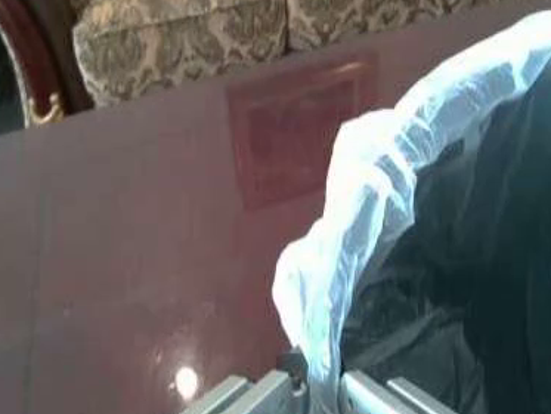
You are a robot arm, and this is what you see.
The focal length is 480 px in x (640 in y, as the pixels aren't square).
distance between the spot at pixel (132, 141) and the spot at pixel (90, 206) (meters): 0.118
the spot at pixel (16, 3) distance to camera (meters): 1.102
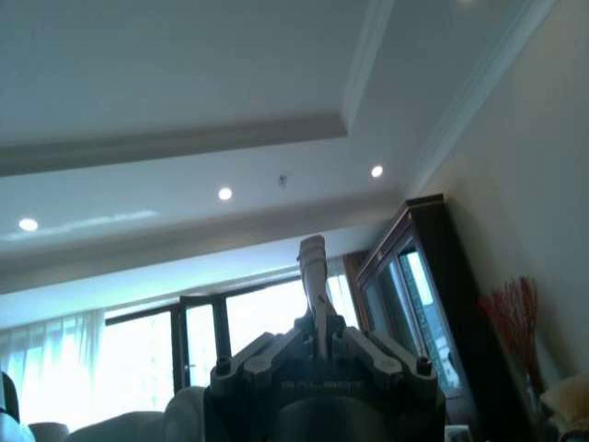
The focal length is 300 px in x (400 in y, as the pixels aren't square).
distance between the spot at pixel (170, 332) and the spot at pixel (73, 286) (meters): 1.249
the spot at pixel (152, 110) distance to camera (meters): 1.995
